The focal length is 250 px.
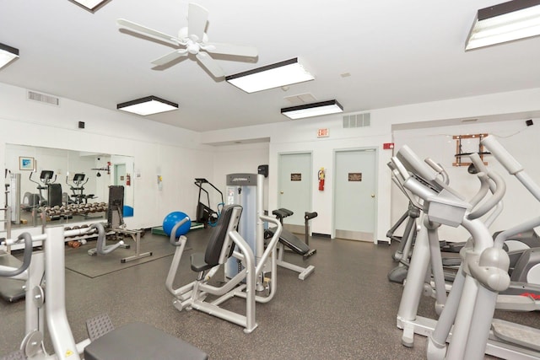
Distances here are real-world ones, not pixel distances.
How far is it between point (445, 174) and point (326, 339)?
1.87 meters

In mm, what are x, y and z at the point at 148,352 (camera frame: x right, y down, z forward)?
(-586, 831, 1184)

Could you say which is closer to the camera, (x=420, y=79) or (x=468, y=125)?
(x=420, y=79)

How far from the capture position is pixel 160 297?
2754mm

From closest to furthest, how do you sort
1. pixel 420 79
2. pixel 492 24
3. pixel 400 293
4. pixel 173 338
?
pixel 173 338
pixel 492 24
pixel 400 293
pixel 420 79

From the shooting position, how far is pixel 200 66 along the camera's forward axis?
3256 mm

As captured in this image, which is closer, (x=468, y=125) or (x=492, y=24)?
(x=492, y=24)

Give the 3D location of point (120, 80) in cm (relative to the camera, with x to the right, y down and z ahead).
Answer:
(-234, -156, 385)

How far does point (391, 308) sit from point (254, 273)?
5.01ft

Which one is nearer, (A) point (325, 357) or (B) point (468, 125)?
(A) point (325, 357)

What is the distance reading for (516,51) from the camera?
293 cm

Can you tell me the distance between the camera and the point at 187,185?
7.41 meters

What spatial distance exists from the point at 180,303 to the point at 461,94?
537 cm

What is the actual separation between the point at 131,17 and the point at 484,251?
129 inches

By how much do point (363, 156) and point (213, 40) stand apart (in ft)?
13.2

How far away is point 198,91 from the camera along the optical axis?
4277mm

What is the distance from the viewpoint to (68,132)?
4.81 meters

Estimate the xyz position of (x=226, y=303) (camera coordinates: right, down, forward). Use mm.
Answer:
(-464, 1325, 2631)

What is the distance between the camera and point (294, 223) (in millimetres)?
6449

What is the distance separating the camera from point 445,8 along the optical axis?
7.23 feet

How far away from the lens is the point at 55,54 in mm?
3076

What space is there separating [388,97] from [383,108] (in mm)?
697

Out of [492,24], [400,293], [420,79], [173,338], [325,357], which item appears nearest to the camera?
[173,338]
